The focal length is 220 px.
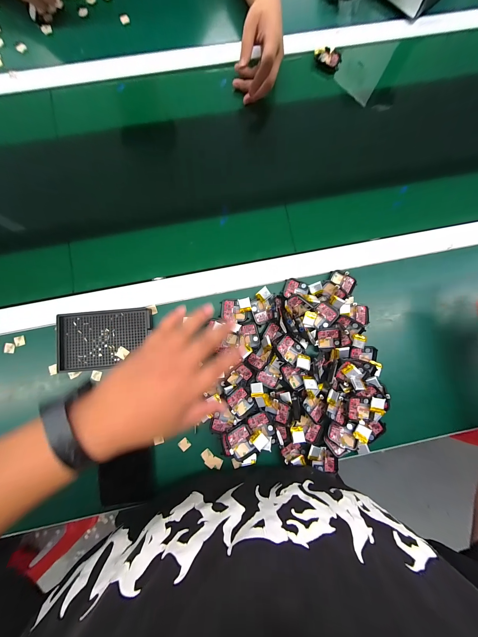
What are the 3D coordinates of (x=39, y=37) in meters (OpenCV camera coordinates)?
(-0.395, -0.556, 0.427)

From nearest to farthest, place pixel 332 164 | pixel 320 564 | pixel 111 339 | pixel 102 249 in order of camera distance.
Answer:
pixel 320 564, pixel 111 339, pixel 102 249, pixel 332 164

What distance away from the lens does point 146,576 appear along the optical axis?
178 millimetres

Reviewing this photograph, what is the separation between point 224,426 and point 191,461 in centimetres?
7.4

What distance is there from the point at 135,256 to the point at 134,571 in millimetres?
403

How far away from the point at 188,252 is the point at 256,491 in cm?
38.7

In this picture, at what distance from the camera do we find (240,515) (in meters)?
0.225

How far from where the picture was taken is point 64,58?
0.434 metres

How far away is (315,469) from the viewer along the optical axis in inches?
12.63

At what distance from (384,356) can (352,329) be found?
19.7 centimetres

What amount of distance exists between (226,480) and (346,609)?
0.170m

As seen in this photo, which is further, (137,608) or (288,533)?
(288,533)

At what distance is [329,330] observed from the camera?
33.3 centimetres

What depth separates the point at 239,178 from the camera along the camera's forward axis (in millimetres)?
788

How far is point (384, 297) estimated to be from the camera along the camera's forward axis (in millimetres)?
464

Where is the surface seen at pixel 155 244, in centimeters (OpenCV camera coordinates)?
(-15.7, -14.0, 40.7)

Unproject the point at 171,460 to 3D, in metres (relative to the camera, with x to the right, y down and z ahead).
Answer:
(-0.105, 0.221, 0.335)

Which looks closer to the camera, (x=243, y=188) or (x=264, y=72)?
(x=264, y=72)

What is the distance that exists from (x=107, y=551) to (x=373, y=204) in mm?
889

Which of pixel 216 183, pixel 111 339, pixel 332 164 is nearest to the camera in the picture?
pixel 111 339

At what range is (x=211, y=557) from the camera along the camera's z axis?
0.603 ft

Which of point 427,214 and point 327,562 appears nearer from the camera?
point 327,562

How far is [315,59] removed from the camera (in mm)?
424
